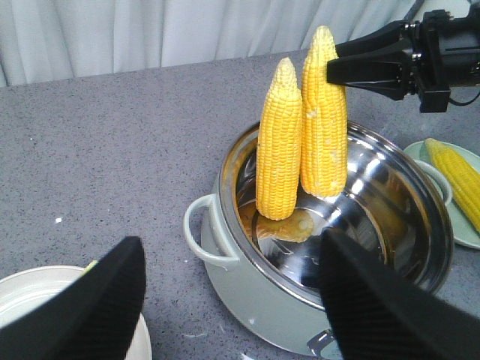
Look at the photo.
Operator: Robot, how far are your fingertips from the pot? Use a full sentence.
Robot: The distance from the fingertips to the pot is 0.359 m.
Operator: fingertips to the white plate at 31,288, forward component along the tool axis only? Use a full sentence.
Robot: Ignoring sideways offset, the white plate at 31,288 is ahead of the fingertips along the gripper's pointing direction by 0.201 m.
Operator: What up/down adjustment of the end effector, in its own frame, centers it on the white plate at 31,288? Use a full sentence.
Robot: The gripper's vertical error to the white plate at 31,288, expressed in its own frame, is 0.180 m down.
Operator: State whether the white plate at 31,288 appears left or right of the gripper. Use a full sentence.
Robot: The white plate at 31,288 lies to the gripper's left.
